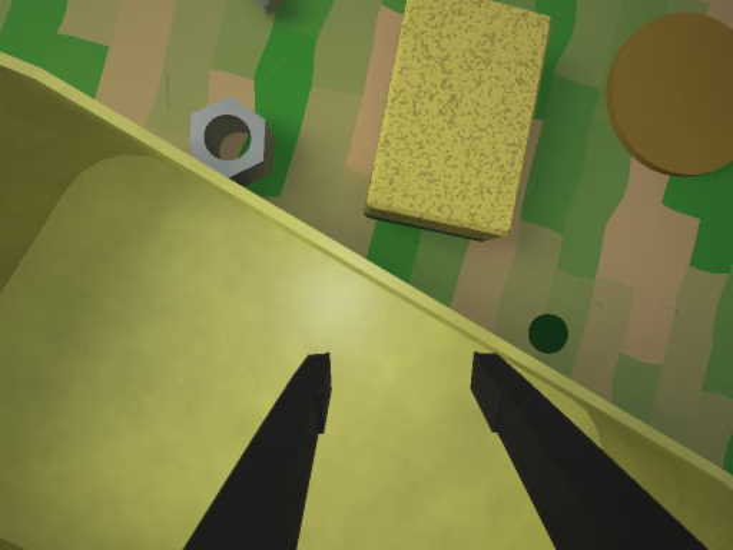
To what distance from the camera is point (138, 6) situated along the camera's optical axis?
15.2 centimetres

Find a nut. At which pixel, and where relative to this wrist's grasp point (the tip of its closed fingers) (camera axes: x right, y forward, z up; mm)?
[225, 125], offset (-78, 47, 101)

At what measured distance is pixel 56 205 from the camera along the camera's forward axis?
14.6cm

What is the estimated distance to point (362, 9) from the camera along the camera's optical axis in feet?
0.522

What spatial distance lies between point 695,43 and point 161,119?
0.924ft

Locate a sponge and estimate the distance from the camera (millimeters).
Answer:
(458, 118), 135 millimeters

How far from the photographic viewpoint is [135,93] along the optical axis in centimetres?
15.2

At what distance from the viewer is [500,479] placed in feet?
0.526

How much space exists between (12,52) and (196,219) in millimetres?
118

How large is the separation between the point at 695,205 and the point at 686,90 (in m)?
0.061

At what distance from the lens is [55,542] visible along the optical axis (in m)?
0.146

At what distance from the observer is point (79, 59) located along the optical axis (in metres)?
0.150

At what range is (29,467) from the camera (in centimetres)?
14.6

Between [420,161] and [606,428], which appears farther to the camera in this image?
[606,428]

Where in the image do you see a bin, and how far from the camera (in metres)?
(211, 337), 0.151 metres

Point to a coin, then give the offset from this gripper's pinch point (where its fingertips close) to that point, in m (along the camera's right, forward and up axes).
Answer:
(549, 334), offset (0.085, 0.064, -0.001)

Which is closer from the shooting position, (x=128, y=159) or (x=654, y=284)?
(x=128, y=159)

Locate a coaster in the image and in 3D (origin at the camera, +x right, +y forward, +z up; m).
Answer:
(675, 95), at (0.165, 0.166, 0.096)

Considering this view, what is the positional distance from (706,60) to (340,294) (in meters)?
0.233

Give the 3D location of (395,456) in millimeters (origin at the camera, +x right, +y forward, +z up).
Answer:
(15, 157, -92)

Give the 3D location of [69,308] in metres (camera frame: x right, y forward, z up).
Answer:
(-0.141, 0.147, -0.016)
